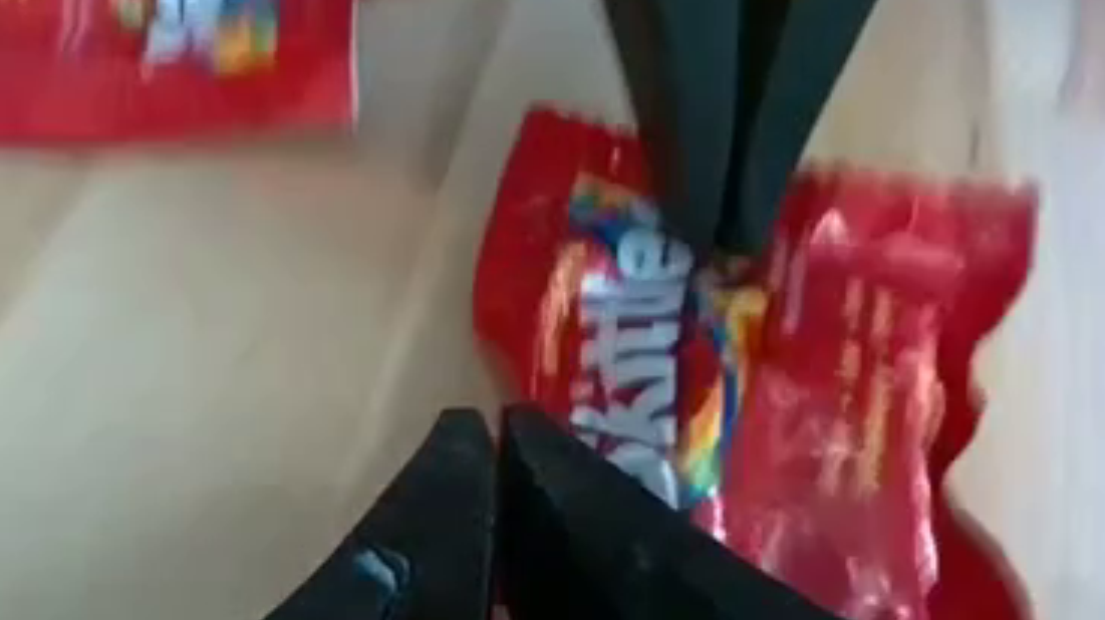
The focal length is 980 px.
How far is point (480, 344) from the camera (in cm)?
12.8
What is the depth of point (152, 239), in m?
0.131
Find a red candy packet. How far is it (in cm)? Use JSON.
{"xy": [763, 383], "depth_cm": 11.2}
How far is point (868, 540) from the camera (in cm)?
10.2
